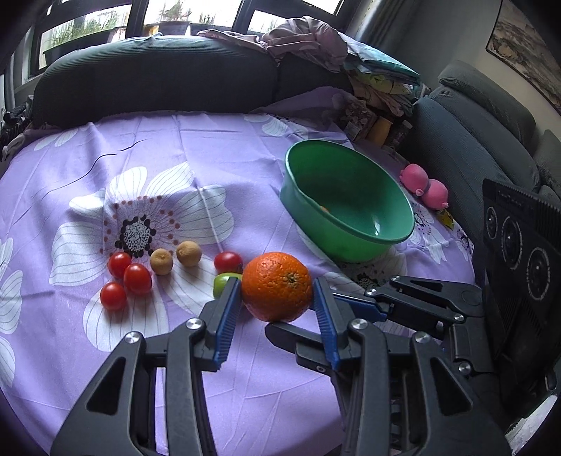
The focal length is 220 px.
<question>Would the test x > width / 2 evaluate to true for the green bowl at (369, 217)? Format: JSON</question>
<answer>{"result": "yes"}</answer>
<question>If the red tomato at (137, 279) stays put and the orange at (275, 281) is nudged so they separate, which way is the orange at (275, 281) nudged, left or right, as the camera sees it? Format: JSON</question>
<answer>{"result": "right"}</answer>
<question>If a depth cutoff kept only the closer of the red tomato at (137, 279) and the orange at (275, 281), would the red tomato at (137, 279) be kept? Format: JSON</question>
<answer>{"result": "no"}</answer>
<question>Which object has less sideways clearance from the picture's left border, the red tomato at (137, 279) or the orange at (275, 281)? Format: JSON</question>
<answer>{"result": "the red tomato"}</answer>
<question>Suppose both were swapped for identical balls at the same spots. Which ball would appear tinier, the red tomato at (137, 279) or the orange at (275, 281)? Format: JSON</question>
<answer>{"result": "the red tomato"}</answer>
